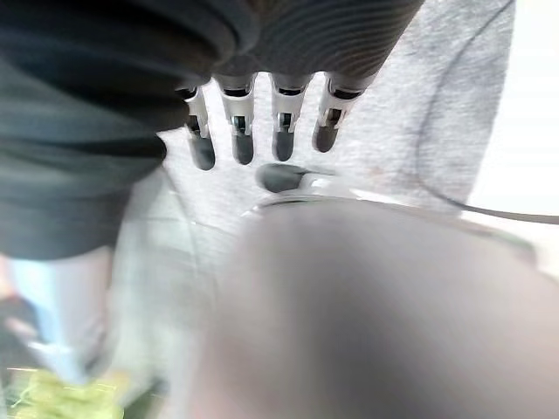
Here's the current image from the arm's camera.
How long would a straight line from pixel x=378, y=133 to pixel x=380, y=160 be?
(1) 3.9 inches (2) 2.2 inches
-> (2)
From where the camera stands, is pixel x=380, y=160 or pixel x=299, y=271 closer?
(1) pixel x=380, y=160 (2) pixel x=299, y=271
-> (2)
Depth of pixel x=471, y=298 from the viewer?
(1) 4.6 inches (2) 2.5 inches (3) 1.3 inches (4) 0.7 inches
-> (1)
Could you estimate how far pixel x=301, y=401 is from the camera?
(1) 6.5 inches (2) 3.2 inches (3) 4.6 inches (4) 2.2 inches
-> (3)
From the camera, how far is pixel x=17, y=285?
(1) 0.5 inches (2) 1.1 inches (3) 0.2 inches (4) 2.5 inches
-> (4)
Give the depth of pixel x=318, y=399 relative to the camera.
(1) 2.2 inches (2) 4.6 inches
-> (2)
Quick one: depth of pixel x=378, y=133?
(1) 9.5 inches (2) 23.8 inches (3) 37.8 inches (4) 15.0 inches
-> (2)
